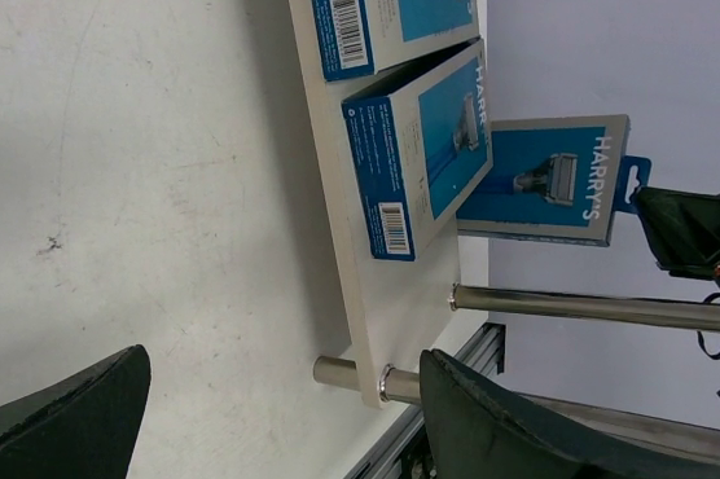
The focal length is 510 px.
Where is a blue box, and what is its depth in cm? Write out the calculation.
Pixel: (554, 188)
Edges: (542, 240), (544, 120)
Size in the image = √((544 − 542)² + (240 − 120)²) = 120 px
Actual size ≈ 11.0 cm
Distance = focal length × actual size / size in the image = 510 × 11.0 / 120 = 46.8 cm
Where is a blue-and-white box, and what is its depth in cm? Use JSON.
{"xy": [418, 130], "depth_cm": 33.7}
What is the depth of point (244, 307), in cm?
35.9
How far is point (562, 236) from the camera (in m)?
0.46
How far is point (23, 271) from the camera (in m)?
0.23
